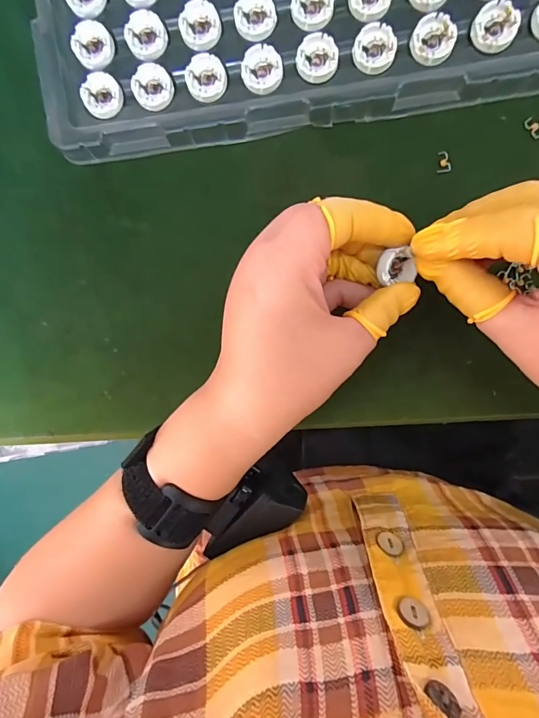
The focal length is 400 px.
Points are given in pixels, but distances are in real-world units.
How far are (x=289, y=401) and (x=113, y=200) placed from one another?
0.567 ft

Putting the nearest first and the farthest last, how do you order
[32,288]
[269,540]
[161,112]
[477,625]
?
[477,625], [269,540], [161,112], [32,288]

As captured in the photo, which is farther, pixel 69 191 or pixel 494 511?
pixel 69 191

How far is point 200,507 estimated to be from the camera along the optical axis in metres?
0.198

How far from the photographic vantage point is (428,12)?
21.8cm

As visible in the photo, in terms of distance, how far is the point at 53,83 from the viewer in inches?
9.14

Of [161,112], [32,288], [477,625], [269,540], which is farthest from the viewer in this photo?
[32,288]

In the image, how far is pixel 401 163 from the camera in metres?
0.238

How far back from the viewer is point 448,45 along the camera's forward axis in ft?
0.720

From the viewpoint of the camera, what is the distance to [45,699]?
0.512 ft

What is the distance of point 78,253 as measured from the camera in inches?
10.07

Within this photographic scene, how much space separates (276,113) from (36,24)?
146 mm

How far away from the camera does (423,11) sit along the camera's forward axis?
0.717 ft

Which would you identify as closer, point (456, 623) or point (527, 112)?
point (456, 623)

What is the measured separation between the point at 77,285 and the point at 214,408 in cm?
13.8

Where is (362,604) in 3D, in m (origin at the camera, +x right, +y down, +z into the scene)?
(0.040, 0.106, 0.175)

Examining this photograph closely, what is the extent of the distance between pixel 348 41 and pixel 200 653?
313 mm

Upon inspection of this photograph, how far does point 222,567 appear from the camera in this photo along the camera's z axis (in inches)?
8.17

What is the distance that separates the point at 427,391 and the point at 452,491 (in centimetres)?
6.3

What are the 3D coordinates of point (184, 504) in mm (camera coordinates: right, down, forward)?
(-41, 70, 194)

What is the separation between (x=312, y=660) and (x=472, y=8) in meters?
0.323

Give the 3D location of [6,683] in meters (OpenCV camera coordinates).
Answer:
(-0.106, 0.131, 0.163)

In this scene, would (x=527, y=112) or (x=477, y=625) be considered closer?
(x=477, y=625)
